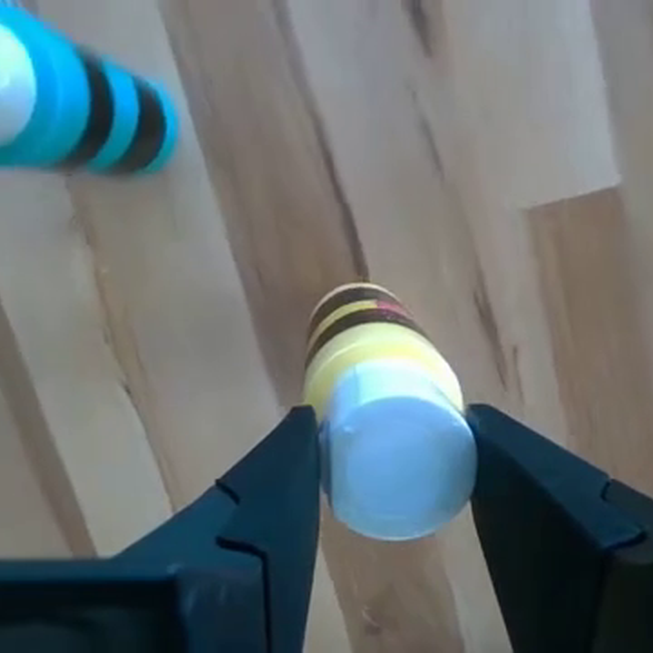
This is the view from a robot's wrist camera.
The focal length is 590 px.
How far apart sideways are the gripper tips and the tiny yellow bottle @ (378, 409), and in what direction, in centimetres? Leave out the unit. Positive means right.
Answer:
-0.5
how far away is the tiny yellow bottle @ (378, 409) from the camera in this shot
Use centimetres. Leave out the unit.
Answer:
9.4
